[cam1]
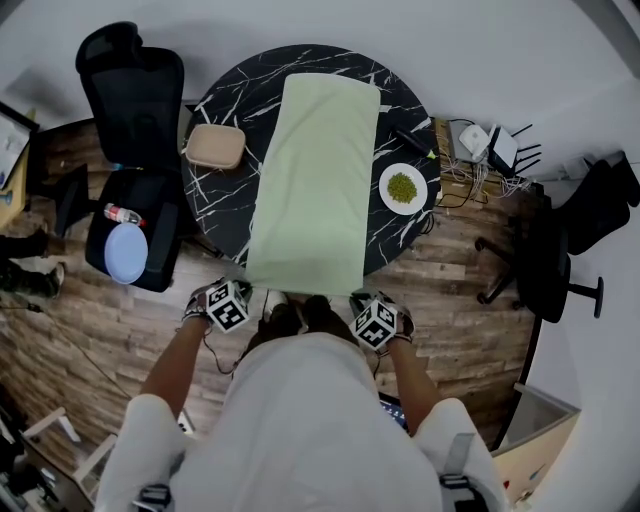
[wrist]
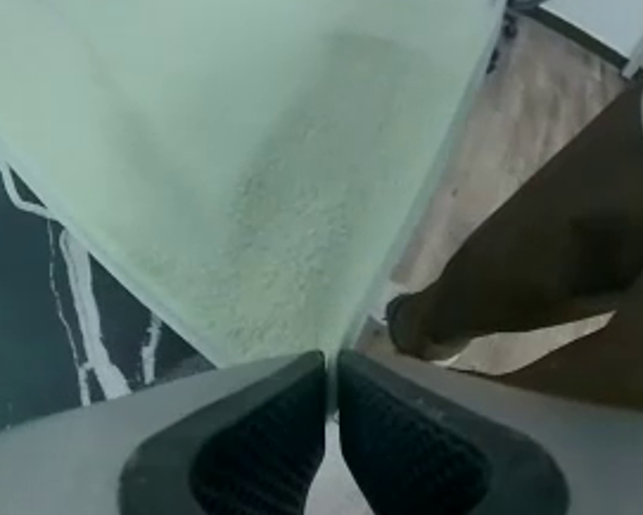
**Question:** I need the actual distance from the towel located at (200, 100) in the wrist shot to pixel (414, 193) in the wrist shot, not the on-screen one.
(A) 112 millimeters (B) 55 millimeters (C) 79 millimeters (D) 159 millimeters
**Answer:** A

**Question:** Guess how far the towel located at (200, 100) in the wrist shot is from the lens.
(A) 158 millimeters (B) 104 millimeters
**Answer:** A

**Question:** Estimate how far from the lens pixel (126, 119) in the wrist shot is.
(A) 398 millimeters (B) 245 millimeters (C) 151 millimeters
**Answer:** C

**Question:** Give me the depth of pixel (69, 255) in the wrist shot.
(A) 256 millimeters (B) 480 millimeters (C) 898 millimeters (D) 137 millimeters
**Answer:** D

